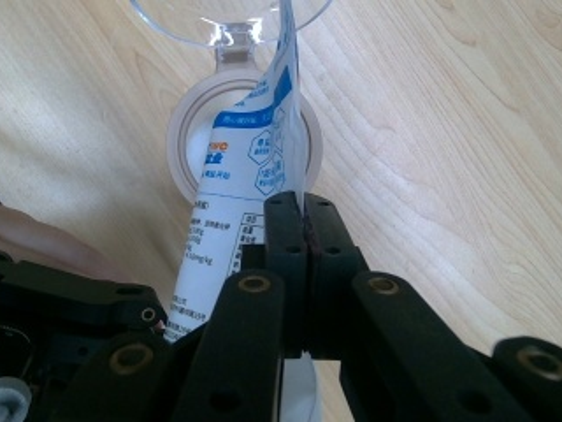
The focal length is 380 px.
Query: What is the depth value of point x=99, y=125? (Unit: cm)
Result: 26.6 centimeters
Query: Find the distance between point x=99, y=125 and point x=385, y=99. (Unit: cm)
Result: 21.4 centimeters
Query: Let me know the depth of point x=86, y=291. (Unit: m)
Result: 0.116 meters
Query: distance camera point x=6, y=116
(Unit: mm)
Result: 257 millimeters
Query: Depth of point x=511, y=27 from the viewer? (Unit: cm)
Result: 31.0 centimeters
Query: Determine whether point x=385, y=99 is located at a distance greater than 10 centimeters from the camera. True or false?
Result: true
